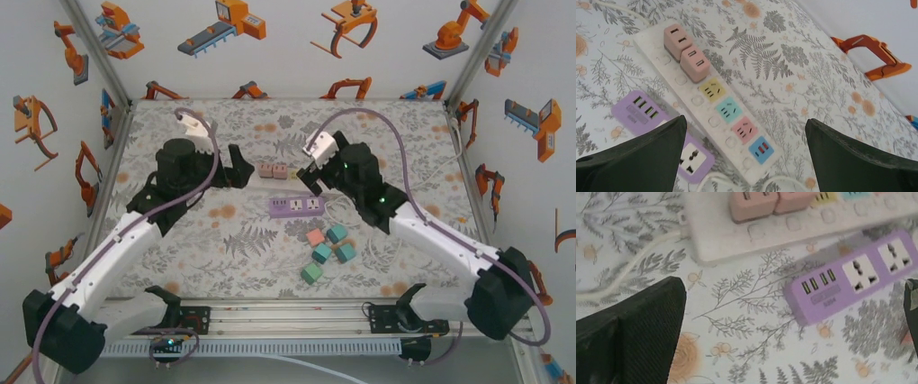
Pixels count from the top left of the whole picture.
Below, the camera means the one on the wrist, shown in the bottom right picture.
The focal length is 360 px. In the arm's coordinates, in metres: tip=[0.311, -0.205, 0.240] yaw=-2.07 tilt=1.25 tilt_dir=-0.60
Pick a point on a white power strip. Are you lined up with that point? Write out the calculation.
White power strip: pixel (775, 232)
Spot straight below the gripper: (726, 336)
Offset right in the picture ≈ 0.038 m
Offset up in the picture ≈ 0.103 m
Picture right, in the arm's axes = (cos(yaw), sin(yaw)) = (cos(-2.07), sin(-2.07)) = (-0.479, -0.878)
Picture up, in the arm's axes = (-sin(yaw), cos(yaw)) = (0.878, -0.479)
Move = offset right × picture right + offset up × picture up = 0.038 × (-0.479, -0.878) + 0.103 × (0.878, -0.479) = (0.072, -0.083) m
Goal = tip + move = (0.311, -0.205) + (0.072, -0.083) = (0.383, -0.288) m
Length of the move = √(0.072² + (-0.083)²) = 0.110 m
Lined up (within 0.02 m)? 0.110 ≥ 0.02, so no
